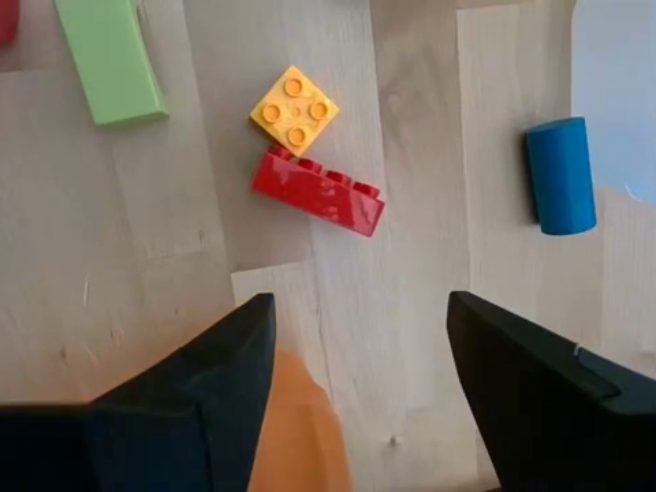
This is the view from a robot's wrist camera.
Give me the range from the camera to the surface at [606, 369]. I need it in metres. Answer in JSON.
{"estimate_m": 0.069}

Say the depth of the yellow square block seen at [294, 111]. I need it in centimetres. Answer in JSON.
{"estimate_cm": 21.5}

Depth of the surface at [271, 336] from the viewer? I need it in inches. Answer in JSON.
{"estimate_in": 3.8}

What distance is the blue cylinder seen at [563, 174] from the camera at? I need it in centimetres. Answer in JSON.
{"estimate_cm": 24.3}

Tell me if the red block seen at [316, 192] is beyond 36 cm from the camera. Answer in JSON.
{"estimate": false}

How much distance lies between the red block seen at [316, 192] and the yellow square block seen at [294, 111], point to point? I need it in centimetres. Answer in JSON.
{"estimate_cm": 4.1}

